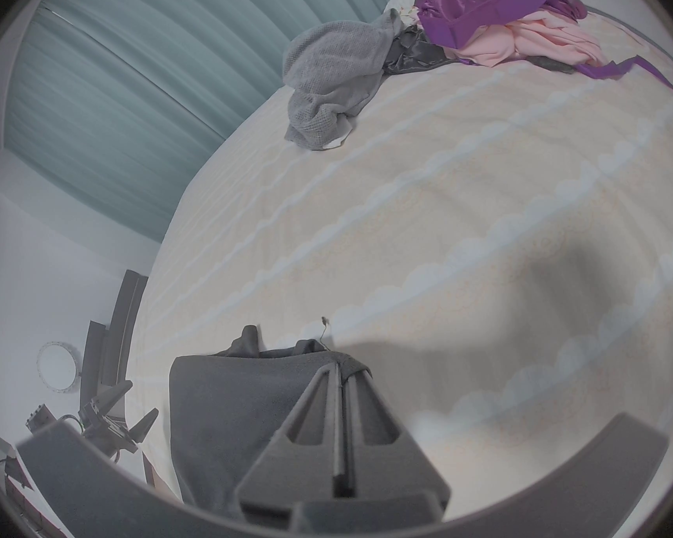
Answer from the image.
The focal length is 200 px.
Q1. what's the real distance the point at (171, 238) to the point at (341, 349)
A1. 35.3 inches

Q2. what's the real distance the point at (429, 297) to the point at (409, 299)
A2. 0.4 inches

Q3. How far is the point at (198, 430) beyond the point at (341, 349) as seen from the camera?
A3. 1.6 inches

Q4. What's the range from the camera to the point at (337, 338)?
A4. 5.3 inches

